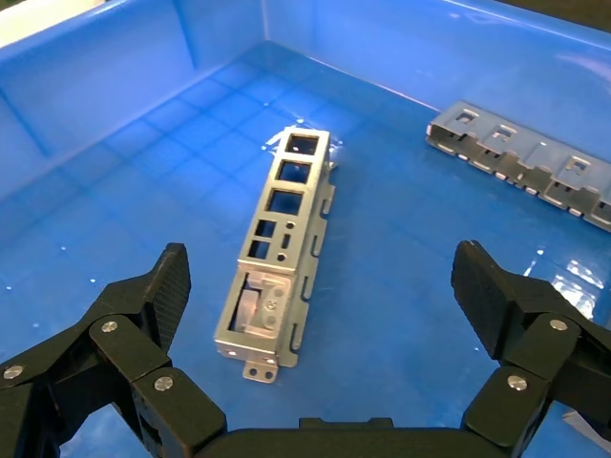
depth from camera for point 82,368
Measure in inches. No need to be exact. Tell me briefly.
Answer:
From where the picture was taken, point 82,368 is about 4 inches away.
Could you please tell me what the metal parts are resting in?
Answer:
A shiny blue plastic bin
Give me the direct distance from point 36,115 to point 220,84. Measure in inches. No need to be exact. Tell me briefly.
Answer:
The distance separating point 36,115 and point 220,84 is roughly 5 inches.
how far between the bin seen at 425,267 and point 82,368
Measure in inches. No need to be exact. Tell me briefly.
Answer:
Measured point to point, the bin seen at 425,267 and point 82,368 are 6 inches apart.
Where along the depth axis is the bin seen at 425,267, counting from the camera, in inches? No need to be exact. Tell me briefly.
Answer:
In this image, the depth of the bin seen at 425,267 is roughly 8 inches.
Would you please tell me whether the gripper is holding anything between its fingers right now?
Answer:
No, nothing is held
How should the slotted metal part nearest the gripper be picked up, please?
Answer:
Please grip it gently across its narrow sides, taking care not to bend its thin metal tabs.
